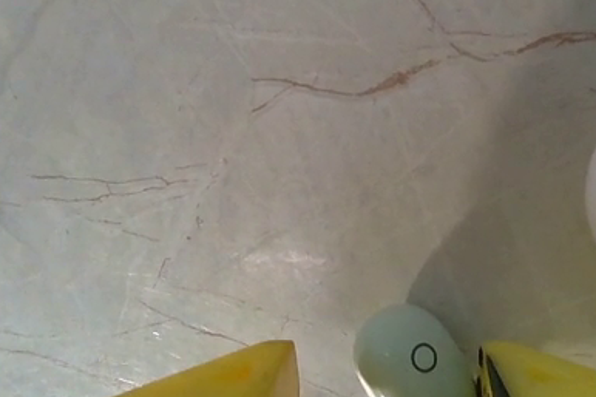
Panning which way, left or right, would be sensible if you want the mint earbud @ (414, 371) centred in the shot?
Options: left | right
right
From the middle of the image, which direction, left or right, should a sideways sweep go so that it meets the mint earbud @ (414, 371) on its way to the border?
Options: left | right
right
